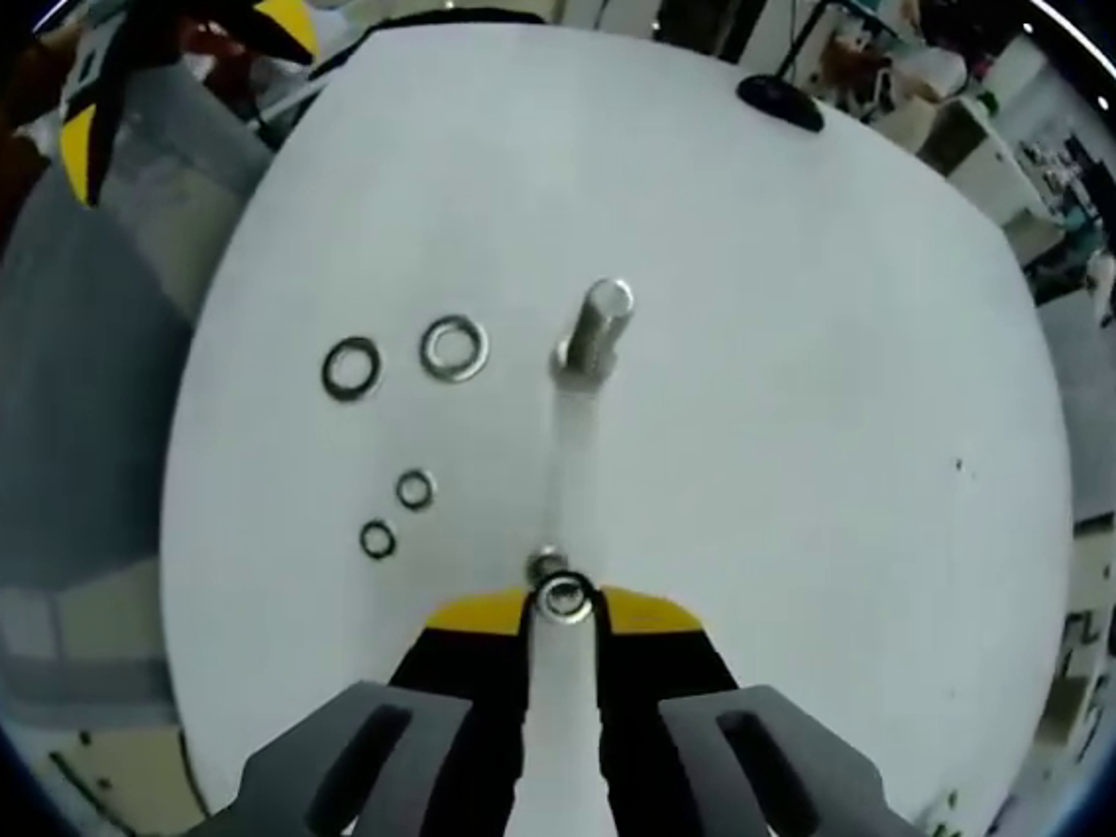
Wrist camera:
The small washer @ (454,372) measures 1.4 inches across.
